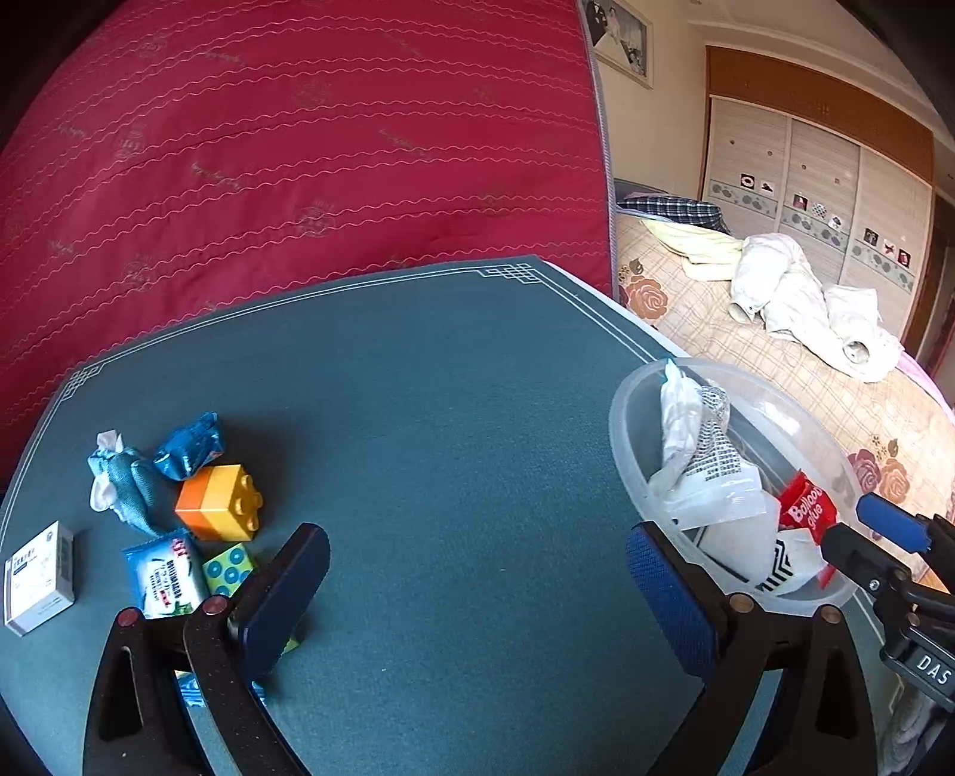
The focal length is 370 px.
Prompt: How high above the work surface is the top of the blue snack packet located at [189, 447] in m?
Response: 0.054 metres

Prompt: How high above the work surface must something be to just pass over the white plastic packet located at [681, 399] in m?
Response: 0.045 metres

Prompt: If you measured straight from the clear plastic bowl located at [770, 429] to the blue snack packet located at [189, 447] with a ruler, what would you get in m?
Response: 0.425 metres

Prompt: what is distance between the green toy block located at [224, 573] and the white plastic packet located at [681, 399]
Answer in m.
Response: 0.287 metres

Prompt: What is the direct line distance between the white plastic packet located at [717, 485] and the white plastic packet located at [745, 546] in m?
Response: 0.038 metres

